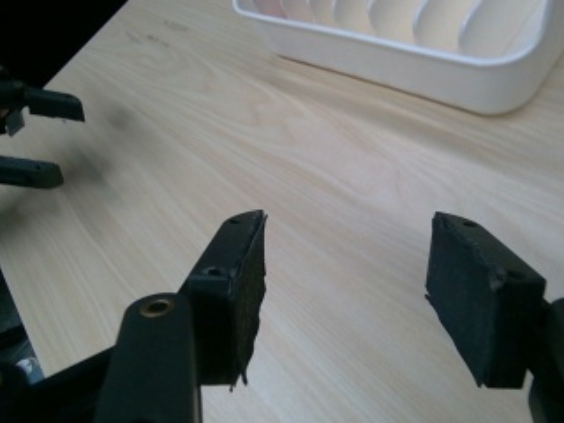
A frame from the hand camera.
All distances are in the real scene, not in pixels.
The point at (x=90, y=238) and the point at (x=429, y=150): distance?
~275 millimeters
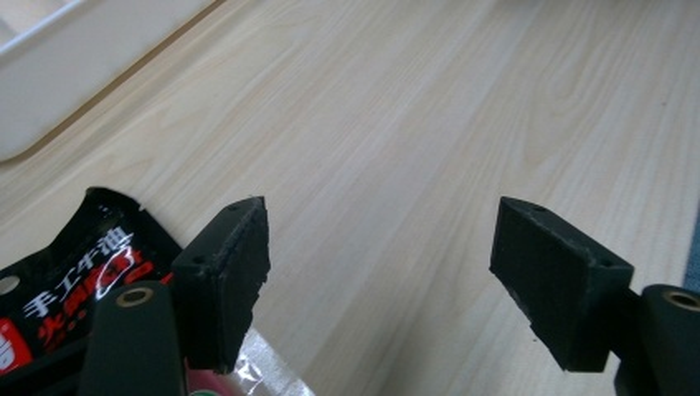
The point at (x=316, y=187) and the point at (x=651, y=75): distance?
~198 millimeters
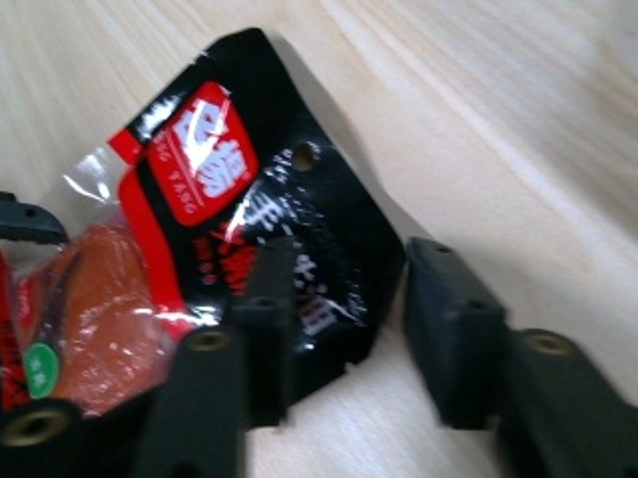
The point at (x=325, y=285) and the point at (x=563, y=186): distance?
~63 millimeters
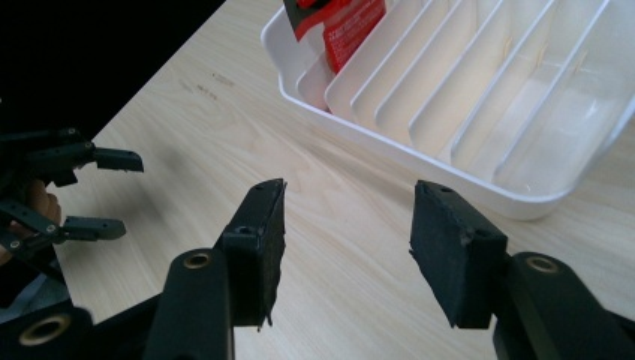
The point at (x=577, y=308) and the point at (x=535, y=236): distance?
~171 millimeters
